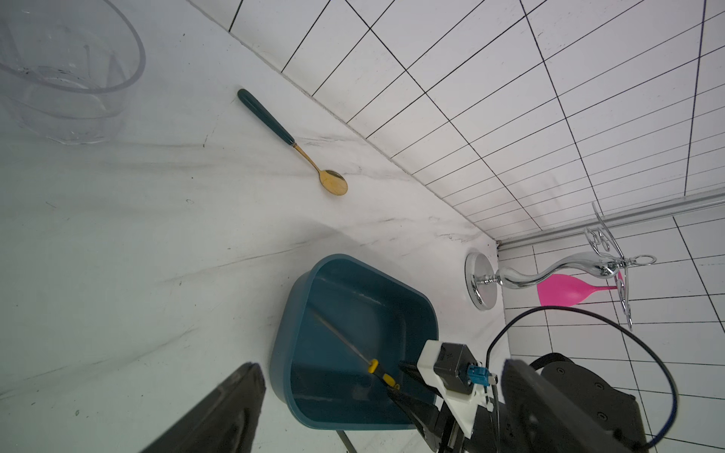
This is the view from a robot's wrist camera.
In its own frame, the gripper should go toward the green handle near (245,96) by 16.8cm to the left and 8.1cm up.
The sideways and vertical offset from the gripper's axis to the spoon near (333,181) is 6.5cm to the left and 3.5cm down.
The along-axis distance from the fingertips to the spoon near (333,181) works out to 33.3cm.
